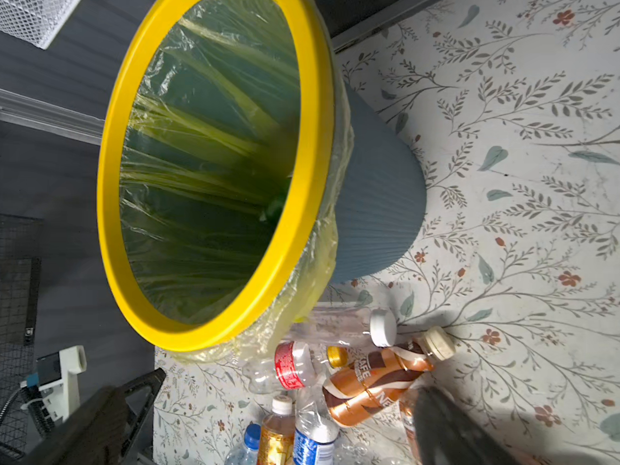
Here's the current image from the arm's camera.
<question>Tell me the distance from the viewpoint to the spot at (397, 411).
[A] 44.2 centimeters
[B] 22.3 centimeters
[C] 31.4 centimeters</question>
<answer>A</answer>
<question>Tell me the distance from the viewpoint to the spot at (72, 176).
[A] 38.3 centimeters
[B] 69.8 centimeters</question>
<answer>B</answer>
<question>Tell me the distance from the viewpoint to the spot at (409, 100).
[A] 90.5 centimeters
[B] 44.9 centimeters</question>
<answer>B</answer>
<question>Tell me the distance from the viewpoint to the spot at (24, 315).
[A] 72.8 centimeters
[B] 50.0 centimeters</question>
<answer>B</answer>
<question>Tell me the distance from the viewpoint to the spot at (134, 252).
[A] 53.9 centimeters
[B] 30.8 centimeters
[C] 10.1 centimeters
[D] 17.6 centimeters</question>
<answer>B</answer>
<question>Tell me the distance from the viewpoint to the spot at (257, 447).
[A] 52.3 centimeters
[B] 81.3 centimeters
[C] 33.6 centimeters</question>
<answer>A</answer>
